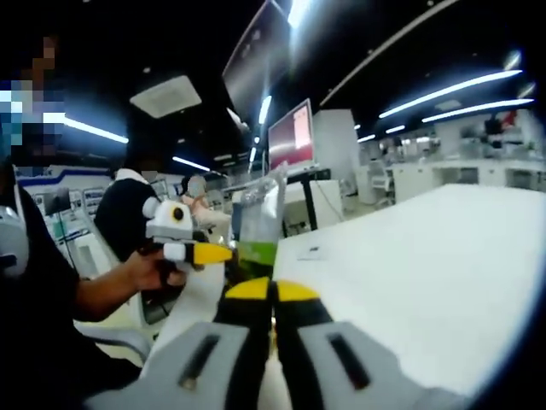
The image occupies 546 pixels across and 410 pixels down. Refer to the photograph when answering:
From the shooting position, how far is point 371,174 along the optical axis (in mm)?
3068

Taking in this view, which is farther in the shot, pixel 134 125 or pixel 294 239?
pixel 134 125

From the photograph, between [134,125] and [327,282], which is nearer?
[327,282]

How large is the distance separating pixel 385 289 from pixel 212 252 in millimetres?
235

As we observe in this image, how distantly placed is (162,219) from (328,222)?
2.000 metres

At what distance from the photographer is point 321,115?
427.9 centimetres

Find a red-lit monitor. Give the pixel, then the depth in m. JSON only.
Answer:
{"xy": [290, 137], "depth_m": 0.687}

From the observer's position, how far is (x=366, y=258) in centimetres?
28.5

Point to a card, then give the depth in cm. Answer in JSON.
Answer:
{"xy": [312, 253], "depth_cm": 36.8}

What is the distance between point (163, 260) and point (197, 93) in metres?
2.949

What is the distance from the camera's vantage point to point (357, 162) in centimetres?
364.2

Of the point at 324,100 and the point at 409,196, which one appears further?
the point at 324,100

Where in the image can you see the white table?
(426, 273)

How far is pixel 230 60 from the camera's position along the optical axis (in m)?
0.707

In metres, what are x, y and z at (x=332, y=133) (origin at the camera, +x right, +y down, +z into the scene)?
(1.579, -1.796, 4.307)

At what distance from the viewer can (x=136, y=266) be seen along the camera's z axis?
0.716 feet

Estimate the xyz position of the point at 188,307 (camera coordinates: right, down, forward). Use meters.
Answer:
(-0.139, 0.175, 0.237)

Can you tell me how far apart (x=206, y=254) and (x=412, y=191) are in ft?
9.489

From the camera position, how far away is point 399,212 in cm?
46.7

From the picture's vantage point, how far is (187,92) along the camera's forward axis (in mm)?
2164
